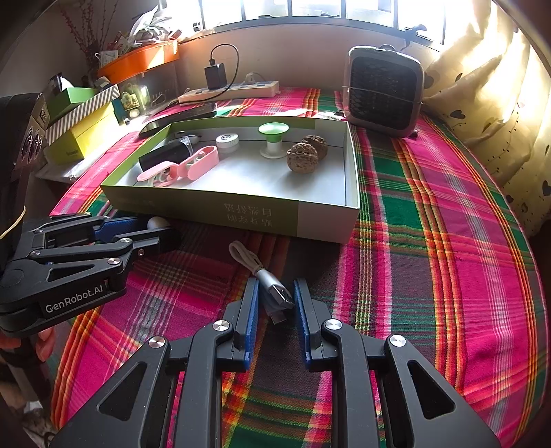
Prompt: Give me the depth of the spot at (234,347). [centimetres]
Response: Estimated at 7.1 cm.

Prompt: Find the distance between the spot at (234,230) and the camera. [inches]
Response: I'd estimate 6.5 in.

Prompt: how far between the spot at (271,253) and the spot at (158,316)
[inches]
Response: Roughly 3.6 in in a straight line.

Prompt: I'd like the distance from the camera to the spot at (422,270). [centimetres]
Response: Approximately 12.9 cm.

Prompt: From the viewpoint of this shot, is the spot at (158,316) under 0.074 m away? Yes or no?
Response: No

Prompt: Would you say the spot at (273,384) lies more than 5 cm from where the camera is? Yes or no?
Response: Yes

